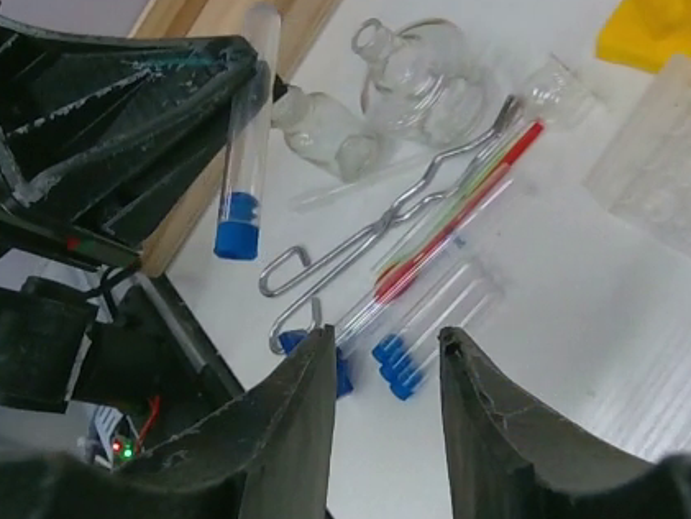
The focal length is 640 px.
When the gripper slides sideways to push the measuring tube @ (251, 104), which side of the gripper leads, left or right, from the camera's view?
left
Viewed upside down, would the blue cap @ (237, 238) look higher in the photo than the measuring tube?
yes
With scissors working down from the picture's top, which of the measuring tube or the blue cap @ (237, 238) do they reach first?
the measuring tube
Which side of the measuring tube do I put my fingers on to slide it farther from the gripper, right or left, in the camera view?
right
